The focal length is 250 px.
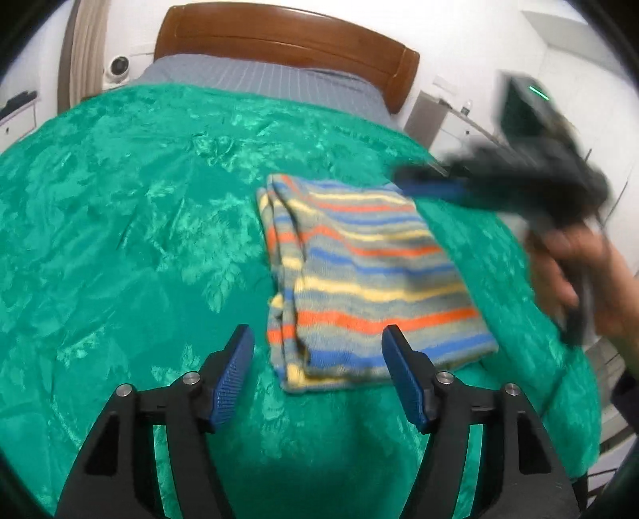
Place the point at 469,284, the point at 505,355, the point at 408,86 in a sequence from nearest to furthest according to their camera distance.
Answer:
the point at 505,355, the point at 469,284, the point at 408,86

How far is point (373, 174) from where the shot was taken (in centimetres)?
41.1

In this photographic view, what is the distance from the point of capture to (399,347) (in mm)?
95

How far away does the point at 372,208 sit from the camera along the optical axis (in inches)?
10.46

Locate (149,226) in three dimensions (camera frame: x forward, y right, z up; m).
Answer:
(0.178, -0.148, 0.033)

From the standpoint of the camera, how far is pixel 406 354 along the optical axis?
9.0cm

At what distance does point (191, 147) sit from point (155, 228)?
0.607 ft

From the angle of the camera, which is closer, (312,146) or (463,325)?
(463,325)

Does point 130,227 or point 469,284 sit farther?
point 469,284

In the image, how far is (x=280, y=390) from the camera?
130 mm

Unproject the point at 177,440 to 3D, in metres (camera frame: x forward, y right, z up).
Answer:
(0.046, -0.038, -0.048)

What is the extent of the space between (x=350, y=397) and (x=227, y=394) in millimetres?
88

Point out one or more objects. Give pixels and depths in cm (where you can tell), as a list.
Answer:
- wooden headboard [288, 40]
- nightstand [429, 116]: 132.7 cm
- window curtain [82, 52]
- green bedspread [132, 224]: 17.3 cm

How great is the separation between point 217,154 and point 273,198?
0.460ft

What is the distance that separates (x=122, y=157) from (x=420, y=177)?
367 millimetres

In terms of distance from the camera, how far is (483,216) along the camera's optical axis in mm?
467

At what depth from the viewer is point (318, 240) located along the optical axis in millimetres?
192

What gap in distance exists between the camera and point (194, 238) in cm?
18.7
